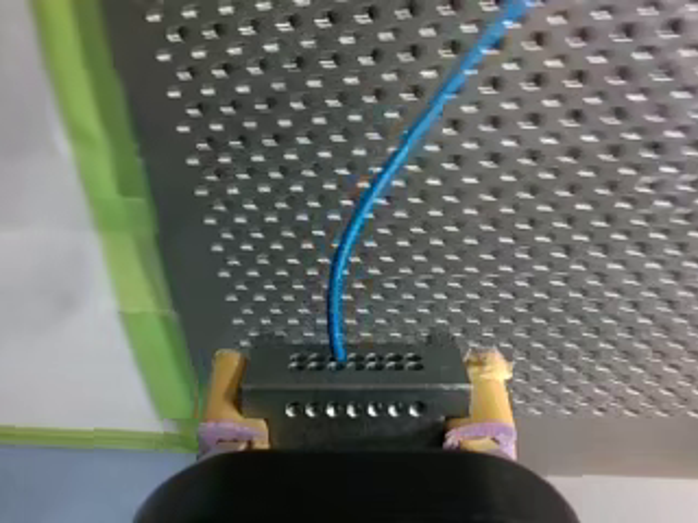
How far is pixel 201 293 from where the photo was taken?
44.3cm

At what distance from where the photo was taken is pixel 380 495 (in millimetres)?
78

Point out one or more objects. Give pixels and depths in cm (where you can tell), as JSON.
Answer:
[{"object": "blue cable", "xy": [365, 205]}, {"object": "black connector", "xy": [354, 378], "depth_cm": 11.5}]

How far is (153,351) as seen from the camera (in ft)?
1.586

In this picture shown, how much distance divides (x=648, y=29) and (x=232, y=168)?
22.7 centimetres

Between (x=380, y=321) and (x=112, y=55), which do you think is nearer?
(x=112, y=55)

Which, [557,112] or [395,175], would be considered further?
[395,175]

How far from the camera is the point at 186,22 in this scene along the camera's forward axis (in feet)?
1.125

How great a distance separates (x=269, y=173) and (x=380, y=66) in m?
0.091

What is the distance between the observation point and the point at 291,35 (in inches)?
13.25

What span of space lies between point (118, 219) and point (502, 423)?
14.06 inches

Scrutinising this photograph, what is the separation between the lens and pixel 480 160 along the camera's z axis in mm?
356

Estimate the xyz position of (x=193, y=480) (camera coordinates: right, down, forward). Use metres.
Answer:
(-0.019, 0.027, 0.081)

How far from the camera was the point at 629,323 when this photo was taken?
39.9cm

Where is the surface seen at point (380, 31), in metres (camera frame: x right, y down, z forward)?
(0.016, -0.113, 0.328)

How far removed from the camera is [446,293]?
40.9cm

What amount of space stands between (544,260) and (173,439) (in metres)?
0.341

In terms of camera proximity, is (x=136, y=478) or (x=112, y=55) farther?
(x=136, y=478)
